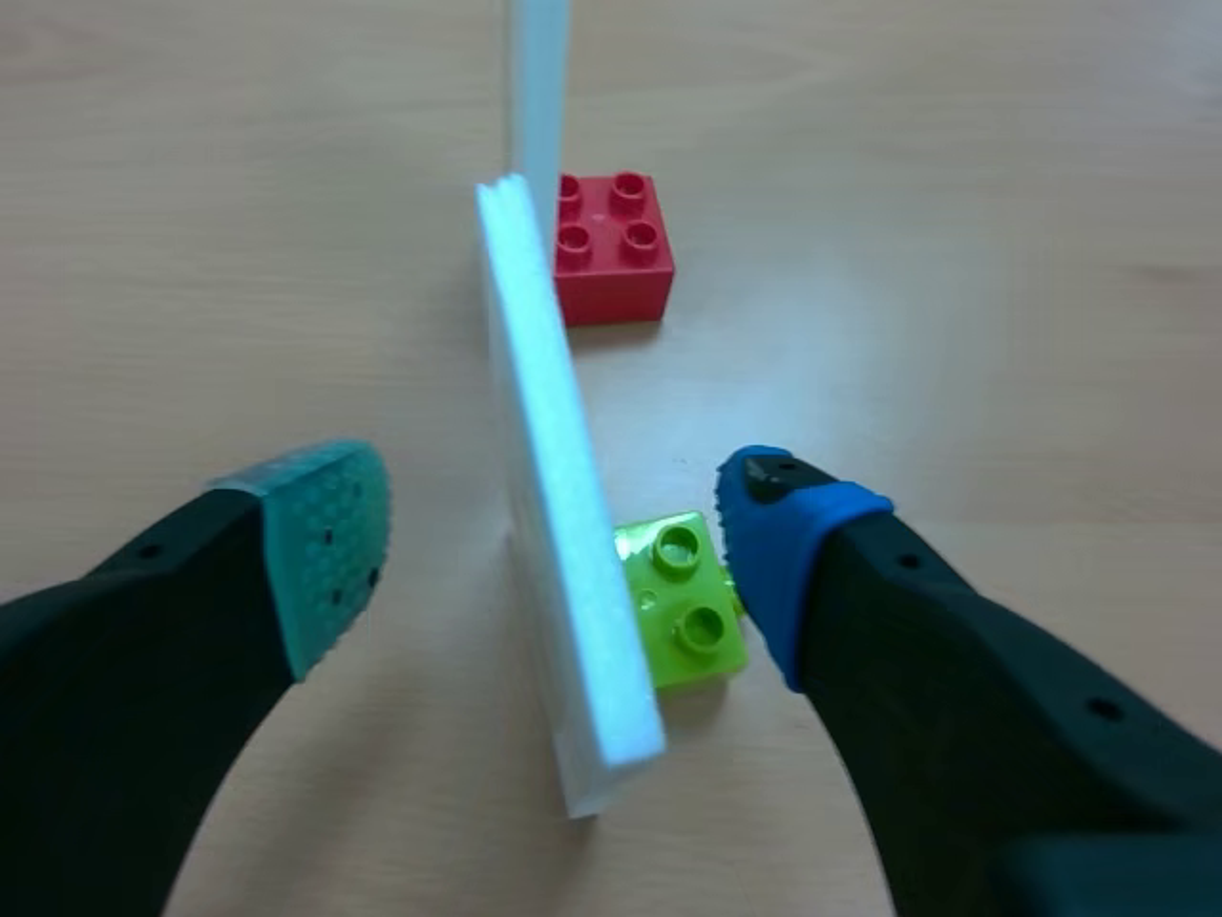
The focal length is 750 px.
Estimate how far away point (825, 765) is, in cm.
15.7
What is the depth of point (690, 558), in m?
0.159
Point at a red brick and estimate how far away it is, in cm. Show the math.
Position in the image: (611, 245)
Endpoints: (609, 177), (617, 324)
Size in pixels = √((617 - 609)² + (324 - 177)²) = 147 px
Real size ≈ 3.6 cm
Distance from the camera = focal length · real size / size in pixels = 750 · 3.6 / 147 = 18.4 cm
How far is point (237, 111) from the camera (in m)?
0.224
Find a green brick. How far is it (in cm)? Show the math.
Position in the image: (682, 597)
Endpoints: (663, 518), (707, 678)
Size in pixels = √((707 - 663)² + (678 - 518)²) = 166 px
Real size ≈ 3.4 cm
Distance from the camera = focal length · real size / size in pixels = 750 · 3.4 / 166 = 15.4 cm
